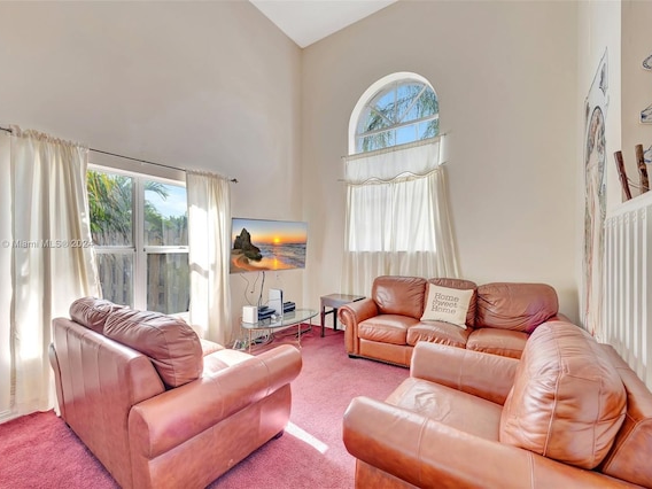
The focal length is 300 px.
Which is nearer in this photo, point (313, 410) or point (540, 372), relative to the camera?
point (540, 372)

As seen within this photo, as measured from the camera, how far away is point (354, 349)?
326 centimetres

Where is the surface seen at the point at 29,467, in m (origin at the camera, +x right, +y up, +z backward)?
(-1.64, -1.23, -1.61)

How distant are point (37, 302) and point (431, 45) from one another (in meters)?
4.74

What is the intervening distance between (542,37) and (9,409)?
5619mm

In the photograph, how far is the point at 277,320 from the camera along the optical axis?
3.32 m

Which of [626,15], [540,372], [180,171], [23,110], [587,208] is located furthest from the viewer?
[180,171]

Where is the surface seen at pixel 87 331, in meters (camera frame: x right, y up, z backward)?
(-1.32, -0.48, -1.62)

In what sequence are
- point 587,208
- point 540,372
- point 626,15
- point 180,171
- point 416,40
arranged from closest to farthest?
point 540,372 < point 626,15 < point 587,208 < point 180,171 < point 416,40

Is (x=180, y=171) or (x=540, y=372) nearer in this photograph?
(x=540, y=372)

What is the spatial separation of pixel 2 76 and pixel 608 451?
12.2ft

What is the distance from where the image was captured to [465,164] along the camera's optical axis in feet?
11.7

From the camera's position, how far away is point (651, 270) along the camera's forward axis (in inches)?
49.8

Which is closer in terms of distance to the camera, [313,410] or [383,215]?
[313,410]

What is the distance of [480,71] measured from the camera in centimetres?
350

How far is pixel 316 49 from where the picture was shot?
15.4ft

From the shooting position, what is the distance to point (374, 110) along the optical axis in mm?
4386

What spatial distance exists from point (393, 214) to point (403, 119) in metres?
1.31

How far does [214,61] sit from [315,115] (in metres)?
1.67

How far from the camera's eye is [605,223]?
2021 millimetres

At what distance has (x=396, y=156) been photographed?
12.9 feet

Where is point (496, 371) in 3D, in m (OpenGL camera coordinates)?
(0.92, -0.69, -1.69)

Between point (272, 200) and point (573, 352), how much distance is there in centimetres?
368
